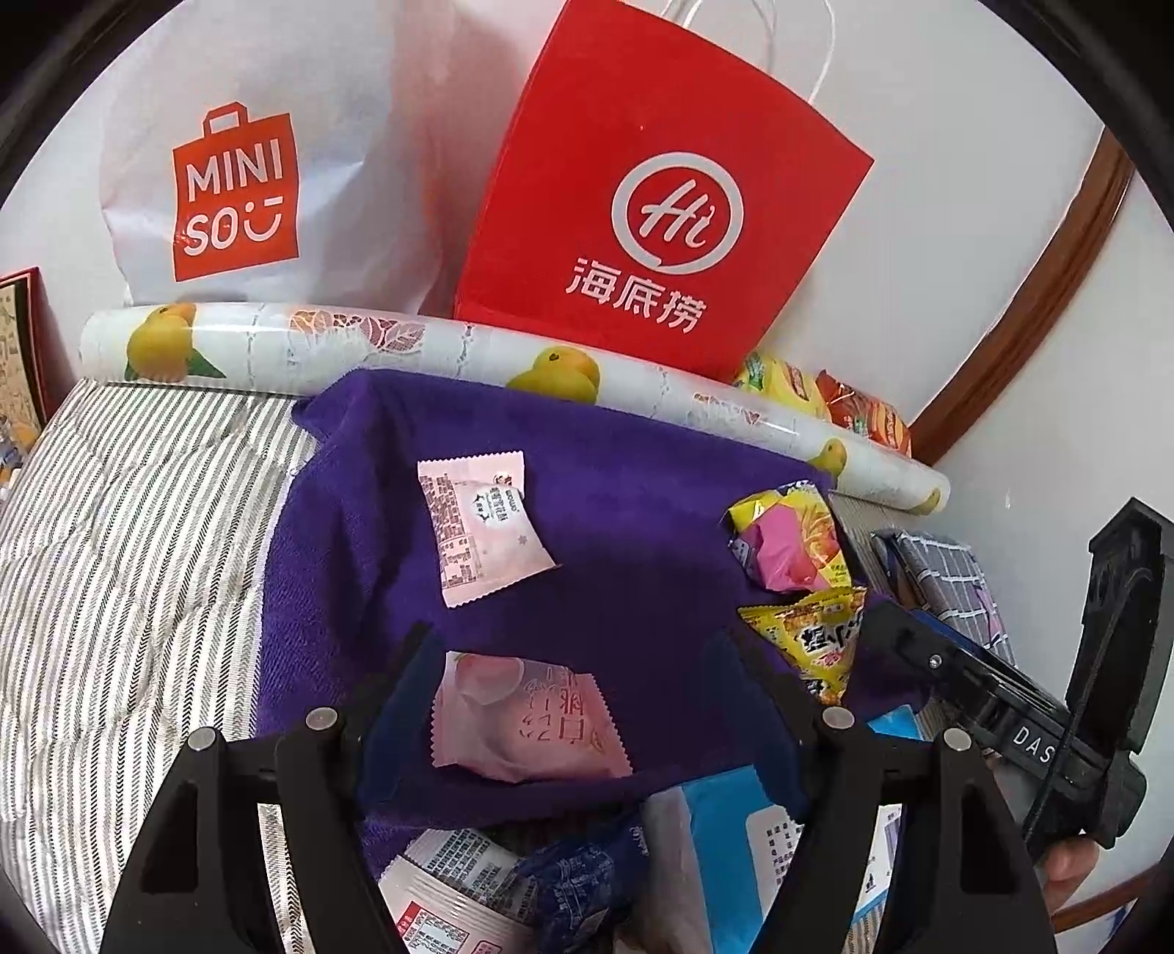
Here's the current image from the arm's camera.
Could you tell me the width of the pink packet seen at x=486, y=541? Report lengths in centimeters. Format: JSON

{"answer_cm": 4.3}

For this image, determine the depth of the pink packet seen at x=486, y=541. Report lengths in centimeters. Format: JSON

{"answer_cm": 19.6}

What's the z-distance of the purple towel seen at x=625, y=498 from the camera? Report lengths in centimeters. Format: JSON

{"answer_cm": 27.0}

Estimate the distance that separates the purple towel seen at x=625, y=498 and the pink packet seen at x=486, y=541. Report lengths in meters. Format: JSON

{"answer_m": 0.103}

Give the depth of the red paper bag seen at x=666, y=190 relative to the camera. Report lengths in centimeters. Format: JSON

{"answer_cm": 21.3}

